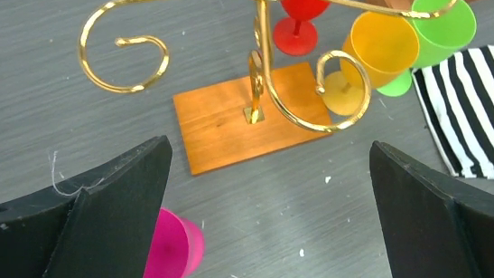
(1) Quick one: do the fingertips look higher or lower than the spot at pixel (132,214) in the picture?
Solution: higher
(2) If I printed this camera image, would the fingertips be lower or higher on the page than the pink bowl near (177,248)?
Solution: higher
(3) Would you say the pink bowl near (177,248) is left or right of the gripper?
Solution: left
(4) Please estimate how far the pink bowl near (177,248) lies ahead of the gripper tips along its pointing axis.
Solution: 46 mm
